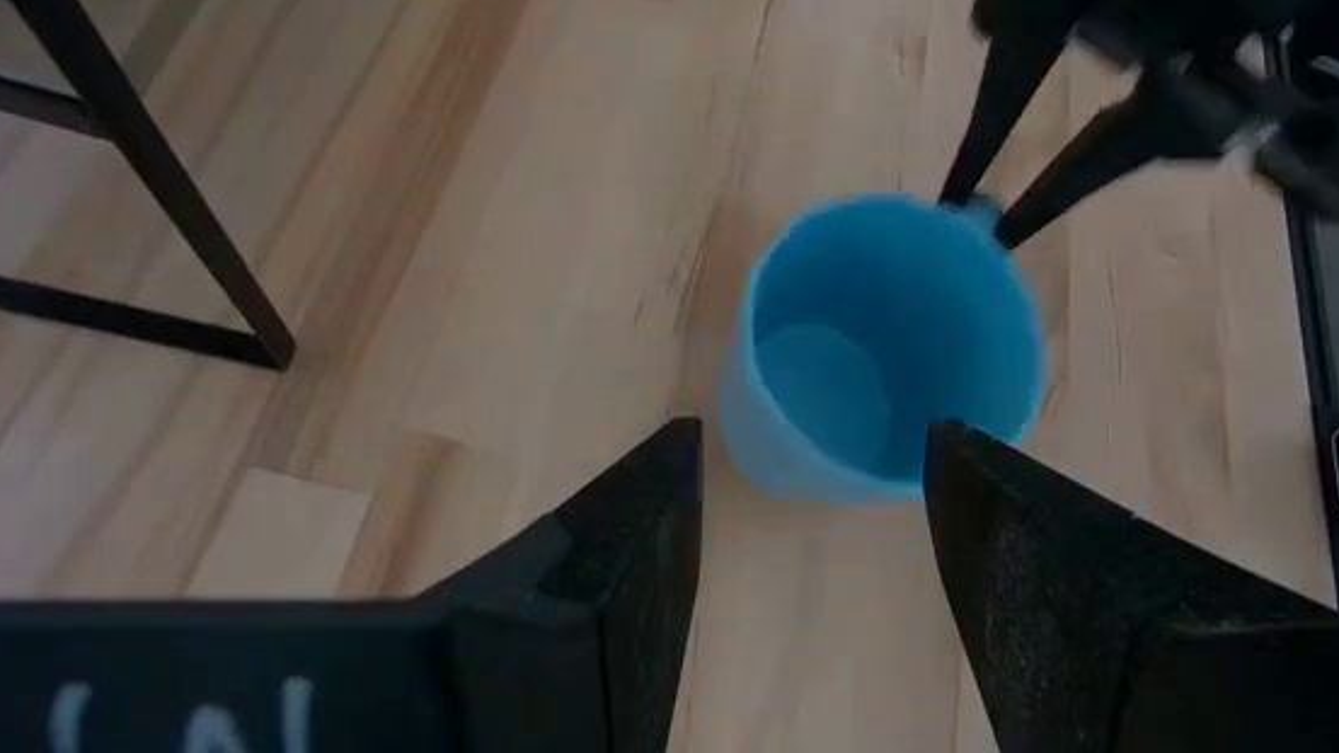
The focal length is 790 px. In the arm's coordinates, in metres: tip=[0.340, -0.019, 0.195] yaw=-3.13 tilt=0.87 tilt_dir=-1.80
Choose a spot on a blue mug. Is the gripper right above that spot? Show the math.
Blue mug: pixel (892, 354)
Going straight down, the gripper lands at: (635, 629)
Offset right in the picture: about 0.083 m
Offset up in the picture: about 0.094 m
Picture right, in the arm's axes = (cos(yaw), sin(yaw)) = (cos(-3.13), sin(-3.13)) = (-1.000, -0.012)
Picture up, in the arm's axes = (-sin(yaw), cos(yaw)) = (0.012, -1.000)
Move = offset right * picture right + offset up * picture up = 0.083 * (-1.000, -0.012) + 0.094 * (0.012, -1.000) = (-0.082, -0.095) m
New position = tip + move = (0.340, -0.019) + (-0.082, -0.095) = (0.258, -0.114) m
Length of the move = sqrt((-0.082)^2 + (-0.095)^2) = 0.125 m
Lined up (within 0.02 m)? 0.125 >= 0.02, so no
